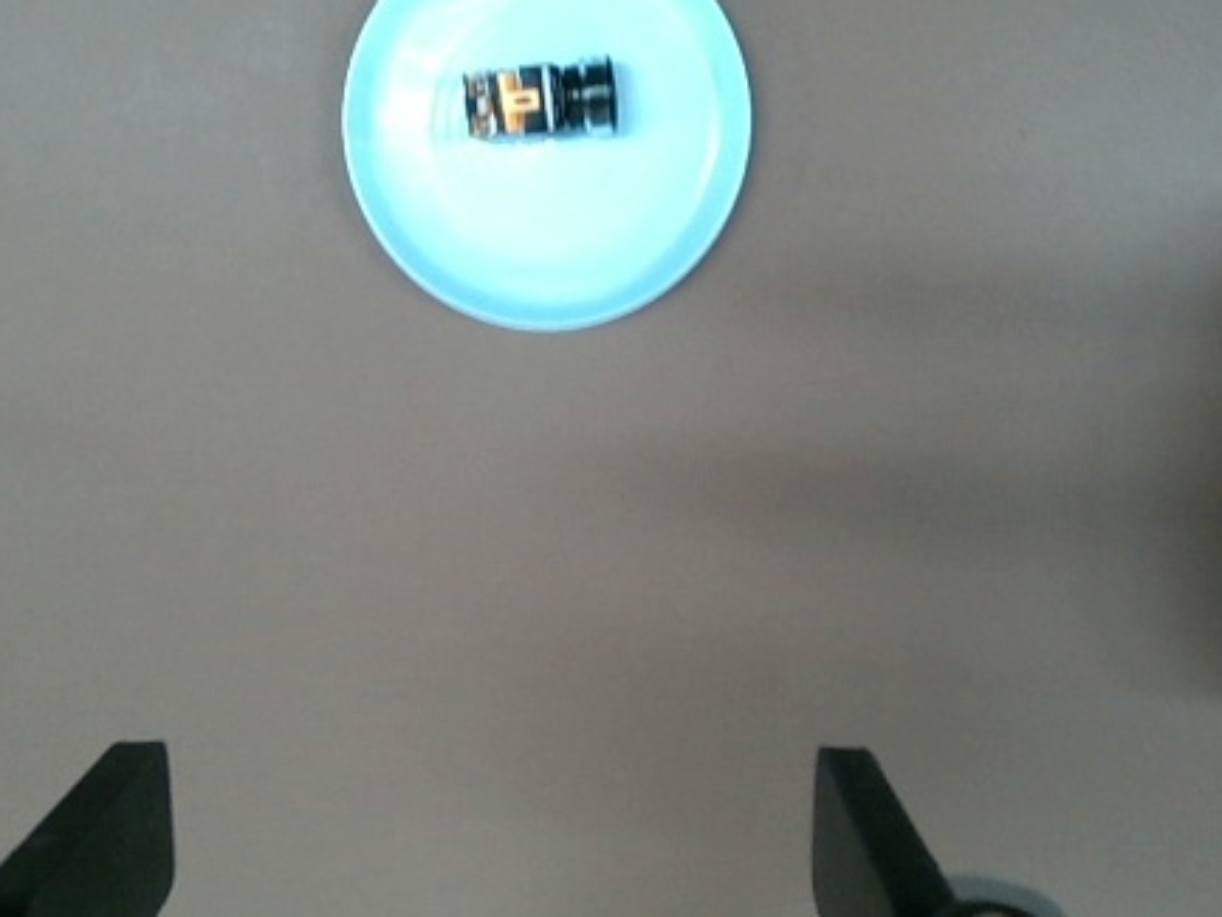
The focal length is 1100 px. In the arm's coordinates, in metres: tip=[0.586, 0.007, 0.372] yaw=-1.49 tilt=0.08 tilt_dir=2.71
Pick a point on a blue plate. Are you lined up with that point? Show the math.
Blue plate: at (557, 232)
Going straight down, the gripper lands at: (571, 398)
Gap right in the picture: about -0.005 m
Gap up in the picture: about 0.081 m
Picture right, in the arm's axes = (cos(yaw), sin(yaw)) = (cos(-1.49), sin(-1.49)) = (0.081, -0.997)
Picture up, in the arm's axes = (-sin(yaw), cos(yaw)) = (0.997, 0.081)
Move = gap right * picture right + gap up * picture up = -0.005 * (0.081, -0.997) + 0.081 * (0.997, 0.081) = (0.080, 0.012) m
Goal = tip + move = (0.586, 0.007) + (0.080, 0.012) = (0.666, 0.019) m
Distance to move = sqrt(0.080^2 + 0.012^2) = 0.081 m
Lined up (within 0.02 m)? 0.081 >= 0.02, so no
